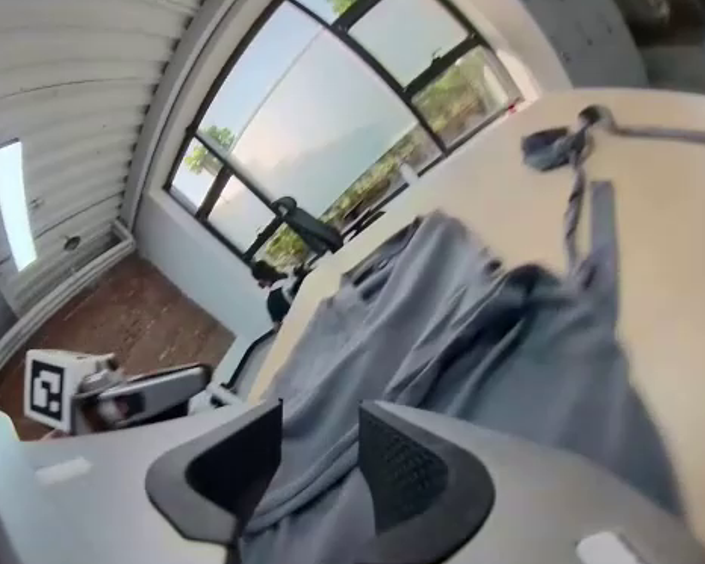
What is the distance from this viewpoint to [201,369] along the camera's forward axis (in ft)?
0.587

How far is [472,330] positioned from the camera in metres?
0.187

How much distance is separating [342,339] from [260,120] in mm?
2437

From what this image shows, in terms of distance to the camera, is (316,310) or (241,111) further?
(241,111)

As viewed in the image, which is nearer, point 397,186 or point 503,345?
point 503,345

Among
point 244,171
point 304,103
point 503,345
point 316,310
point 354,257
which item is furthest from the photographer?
point 244,171

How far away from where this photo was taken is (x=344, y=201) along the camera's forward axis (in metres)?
2.332

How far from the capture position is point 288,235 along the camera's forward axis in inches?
102.33

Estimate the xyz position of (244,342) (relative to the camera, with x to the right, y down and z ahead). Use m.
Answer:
(-1.715, 0.969, 3.296)

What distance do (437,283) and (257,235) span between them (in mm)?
2727

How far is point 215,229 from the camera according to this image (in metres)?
2.563

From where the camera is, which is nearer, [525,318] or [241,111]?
[525,318]

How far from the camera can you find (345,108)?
70.62 inches

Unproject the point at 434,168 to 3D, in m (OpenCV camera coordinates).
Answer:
(0.757, -1.020, 1.930)

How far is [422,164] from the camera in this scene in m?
2.039

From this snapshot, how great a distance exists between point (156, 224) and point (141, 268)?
79.1 cm

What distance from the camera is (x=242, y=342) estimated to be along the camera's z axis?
10.770ft

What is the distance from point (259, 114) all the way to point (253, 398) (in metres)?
2.471

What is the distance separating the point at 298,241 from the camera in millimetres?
2627

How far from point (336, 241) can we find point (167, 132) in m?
2.097

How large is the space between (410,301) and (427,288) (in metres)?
0.027

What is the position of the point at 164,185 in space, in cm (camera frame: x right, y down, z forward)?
(-234.6, -127.9, 220.8)

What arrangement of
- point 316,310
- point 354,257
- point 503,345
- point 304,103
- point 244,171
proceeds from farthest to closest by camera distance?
1. point 244,171
2. point 304,103
3. point 354,257
4. point 316,310
5. point 503,345
